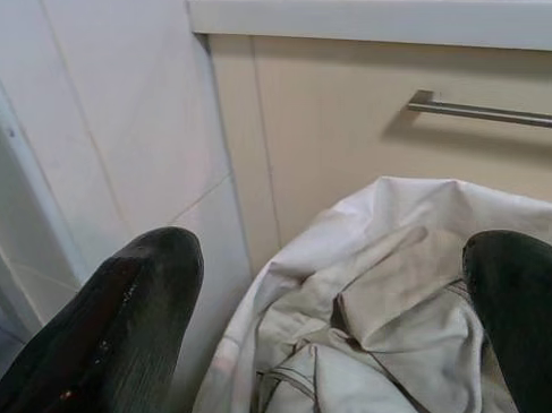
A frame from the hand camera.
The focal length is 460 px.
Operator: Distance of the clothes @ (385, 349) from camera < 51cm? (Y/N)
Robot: Y
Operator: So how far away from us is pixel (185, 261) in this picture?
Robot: about 9.5cm
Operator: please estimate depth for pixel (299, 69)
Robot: about 44.6cm
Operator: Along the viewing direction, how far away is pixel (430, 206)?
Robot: about 38.0cm
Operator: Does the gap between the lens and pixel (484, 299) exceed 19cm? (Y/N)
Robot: N
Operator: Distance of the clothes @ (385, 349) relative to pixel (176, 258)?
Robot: about 25.3cm
